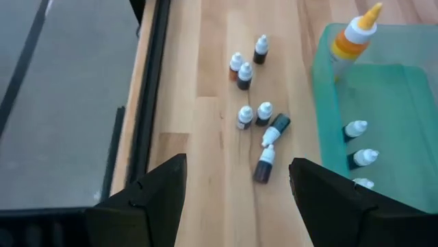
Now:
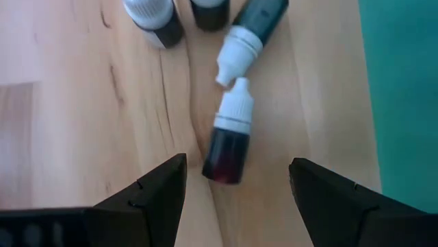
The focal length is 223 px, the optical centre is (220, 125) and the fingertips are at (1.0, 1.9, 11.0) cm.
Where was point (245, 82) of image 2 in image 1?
[272, 146]
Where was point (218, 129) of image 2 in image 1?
[260, 161]
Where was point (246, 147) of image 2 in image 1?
[270, 169]
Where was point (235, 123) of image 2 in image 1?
[267, 159]
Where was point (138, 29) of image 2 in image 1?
[236, 121]
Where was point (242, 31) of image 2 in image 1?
[273, 128]
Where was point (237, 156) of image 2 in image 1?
[266, 172]
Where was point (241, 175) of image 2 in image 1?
[268, 180]
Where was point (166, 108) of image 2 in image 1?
[239, 152]
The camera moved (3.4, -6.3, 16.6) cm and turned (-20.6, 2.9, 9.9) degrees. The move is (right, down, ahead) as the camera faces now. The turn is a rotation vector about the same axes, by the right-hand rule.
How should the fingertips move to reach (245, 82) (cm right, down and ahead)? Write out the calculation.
Match in image 1: (272, 146)
Lens distortion: small
Corrected for the turn = (272, 146) rotated by (20.6, -2.9, -9.9) degrees = (258, 56)
Parallax in y = 56 − 82 = -26 px
Pixels from centre = 56 − 125 = -69 px
Depth = (focal length × move down − pixels from centre × move ahead) / parallax = (223 × (-6.3) − (-69) × 16.6) / (-26) = (-1404.9 − (-1145.4)) / (-26) = -259.5 / (-26) = 10.0 cm
Right of the camera = (x − centre x) × depth / focal length = (245 − 220) × 10.0 / 223 = 1.1 cm
Down from the camera = (y − centre y) × depth / focal length = (82 − 125) × 10.0 / 223 = -1.9 cm
From the fingertips = (right, down, depth) − fingertips = (1.1, -1.9, 10.0) − (1.0, 1.9, 11.0) = (0.1, -3.8, -1.0) cm
Is that point where the fingertips would close? no
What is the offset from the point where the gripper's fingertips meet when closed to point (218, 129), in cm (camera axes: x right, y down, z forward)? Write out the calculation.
Match in image 1: (260, 161)
Lens distortion: small
Corrected for the turn = (260, 161) rotated by (20.6, -2.9, -9.9) degrees = (247, 74)
Parallax in y = 74 − 129 = -55 px
Pixels from centre = 74 − 125 = -51 px
Depth = (focal length × move down − pixels from centre × move ahead) / parallax = (223 × (-6.3) − (-51) × 16.6) / (-55) = (-1404.9 − (-846.6)) / (-55) = -558.3 / (-55) = 10.2 cm
Right of the camera = (x − centre x) × depth / focal length = (218 − 220) × 10.2 / 223 = -0.1 cm
Down from the camera = (y − centre y) × depth / focal length = (129 − 125) × 10.2 / 223 = 0.2 cm
From the fingertips = (right, down, depth) − fingertips = (-0.1, 0.2, 10.2) − (1.0, 1.9, 11.0) = (-1.1, -1.7, -0.8) cm
Is that point where the fingertips would close? no
